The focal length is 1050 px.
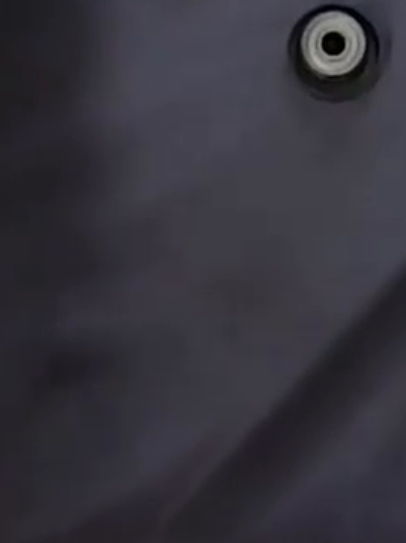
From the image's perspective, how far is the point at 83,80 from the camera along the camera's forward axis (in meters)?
0.39

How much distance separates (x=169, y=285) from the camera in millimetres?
368

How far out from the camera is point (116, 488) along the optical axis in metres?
0.36

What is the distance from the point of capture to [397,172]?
0.36 metres

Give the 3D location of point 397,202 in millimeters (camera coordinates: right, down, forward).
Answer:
(67, -24, 360)

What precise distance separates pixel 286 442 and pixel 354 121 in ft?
0.38

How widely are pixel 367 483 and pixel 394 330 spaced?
0.05m

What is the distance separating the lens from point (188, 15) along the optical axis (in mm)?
388

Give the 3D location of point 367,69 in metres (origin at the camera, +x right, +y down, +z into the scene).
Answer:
(0.058, -0.071, 0.372)

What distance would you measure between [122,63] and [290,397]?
13.6 centimetres

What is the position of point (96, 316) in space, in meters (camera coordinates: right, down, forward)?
(-0.036, 0.016, 0.369)

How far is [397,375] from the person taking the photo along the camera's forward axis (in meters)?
0.35

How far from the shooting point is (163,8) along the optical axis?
38.9cm

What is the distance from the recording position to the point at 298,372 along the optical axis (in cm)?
35.3

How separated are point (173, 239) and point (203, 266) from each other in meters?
0.01

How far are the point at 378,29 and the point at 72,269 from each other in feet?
0.45

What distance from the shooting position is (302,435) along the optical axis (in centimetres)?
35.2
